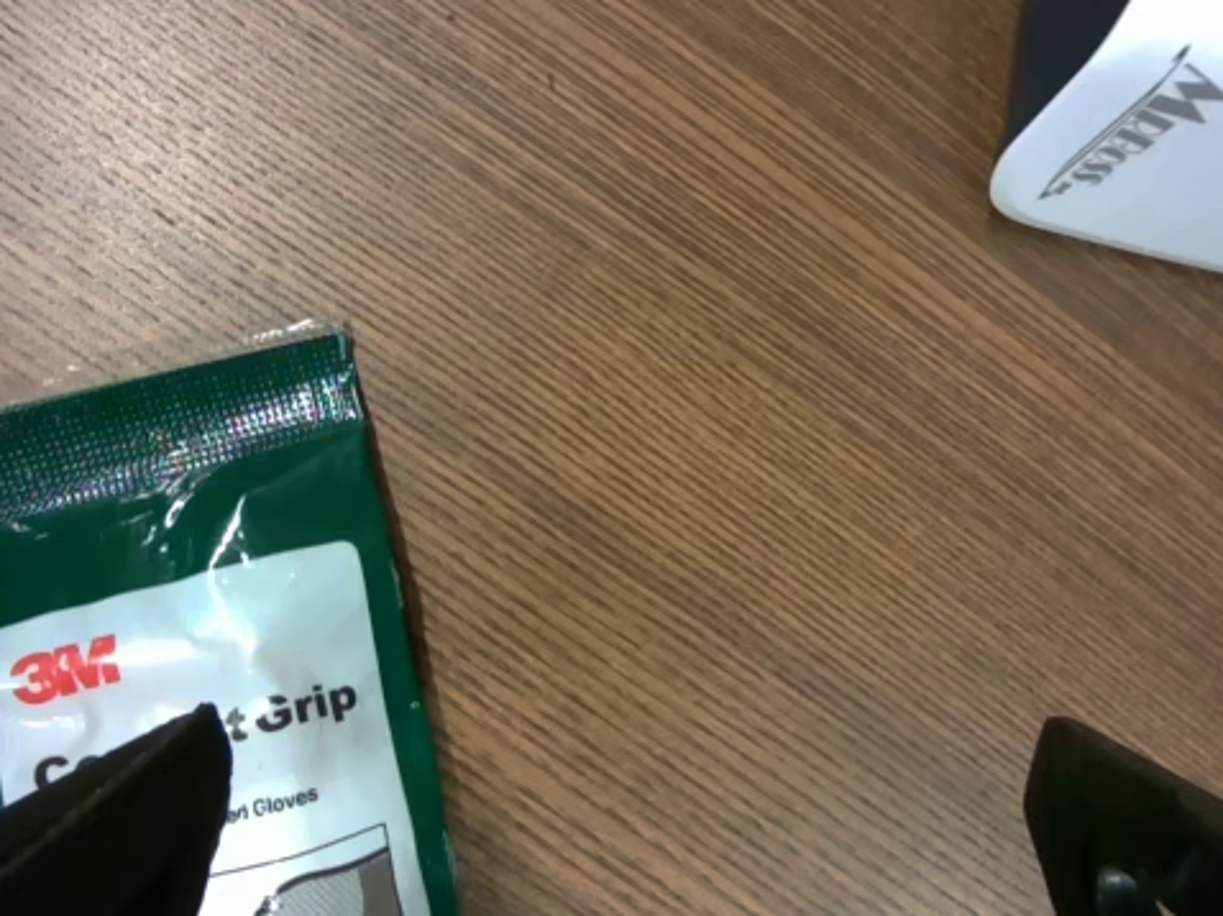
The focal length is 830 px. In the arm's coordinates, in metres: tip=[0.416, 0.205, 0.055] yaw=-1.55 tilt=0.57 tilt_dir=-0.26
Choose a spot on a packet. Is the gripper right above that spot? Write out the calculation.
Packet: pixel (106, 548)
Where the gripper would land: (570, 676)
Offset right in the picture ≈ -0.080 m
Offset up in the picture ≈ 0.024 m
Picture right, in the arm's axes = (cos(yaw), sin(yaw)) = (cos(-1.55), sin(-1.55)) = (0.021, -1.000)
Picture up, in the arm's axes = (-sin(yaw), cos(yaw)) = (1.000, 0.021)
Move = offset right · picture right + offset up · picture up = -0.080 · (0.021, -1.000) + 0.024 · (1.000, 0.021) = (0.022, 0.081) m
Target = tip + move = (0.416, 0.205) + (0.022, 0.081) = (0.438, 0.286) m
Distance to move = √(0.022² + 0.081²) = 0.084 m
Lined up (within 0.02 m)? 0.084 ≥ 0.02, so no
